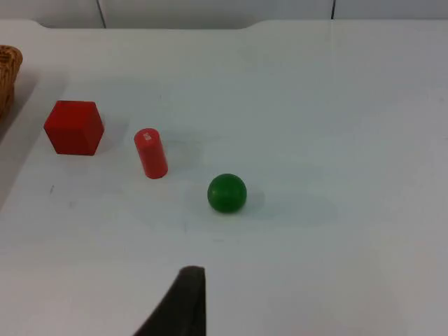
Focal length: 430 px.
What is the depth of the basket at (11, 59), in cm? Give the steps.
Actual span ≈ 8.1 cm
Opposite edges: (11, 46), (11, 106)
Apparent span = 106 − 46 = 60 px
Depth = focal length × actual span ÷ apparent span = 430 × 8.1 ÷ 60 = 58.0 cm
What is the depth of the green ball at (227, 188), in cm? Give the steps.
Actual span ≈ 4.2 cm
Opposite edges: (227, 173), (227, 212)
Apparent span = 212 − 173 = 39 px
Depth = focal length × actual span ÷ apparent span = 430 × 4.2 ÷ 39 = 46.3 cm
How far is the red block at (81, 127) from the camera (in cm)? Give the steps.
Actual span ≈ 7.4 cm
Opposite edges: (44, 126), (103, 129)
Apparent span = √((103 − 44)² + (129 − 126)²) = 59 px
Depth = focal length × actual span ÷ apparent span = 430 × 7.4 ÷ 59 = 53.9 cm
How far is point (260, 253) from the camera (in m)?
0.439
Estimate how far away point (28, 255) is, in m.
0.455
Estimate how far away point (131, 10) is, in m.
0.740
